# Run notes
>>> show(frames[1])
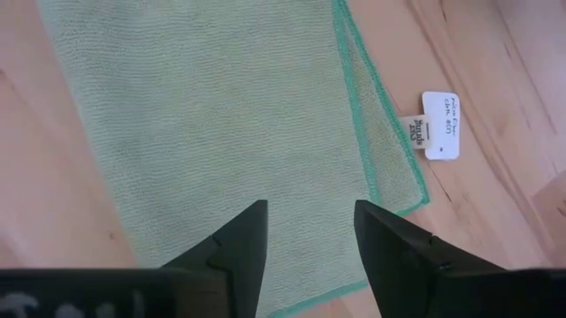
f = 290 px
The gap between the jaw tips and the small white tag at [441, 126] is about 15.3 cm.
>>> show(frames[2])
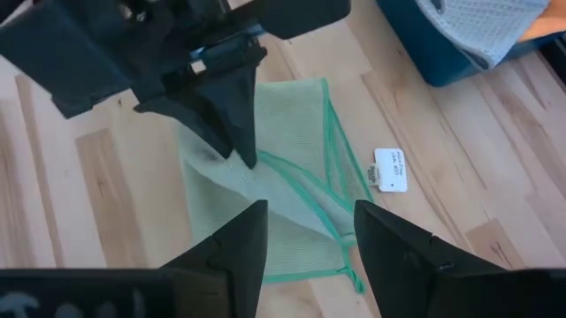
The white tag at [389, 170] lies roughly 23.5 cm from the fingertips.
